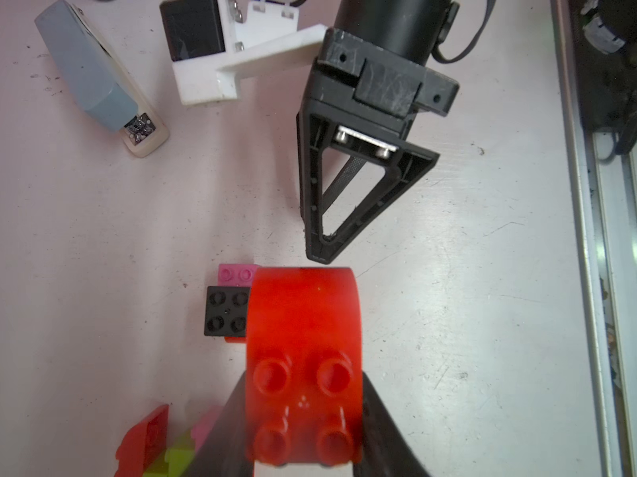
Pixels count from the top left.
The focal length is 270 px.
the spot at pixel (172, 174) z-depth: 10.0 in
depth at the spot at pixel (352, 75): 4.5 in
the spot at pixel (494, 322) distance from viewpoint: 9.5 in
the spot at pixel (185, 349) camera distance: 9.1 in
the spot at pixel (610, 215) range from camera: 10.1 in
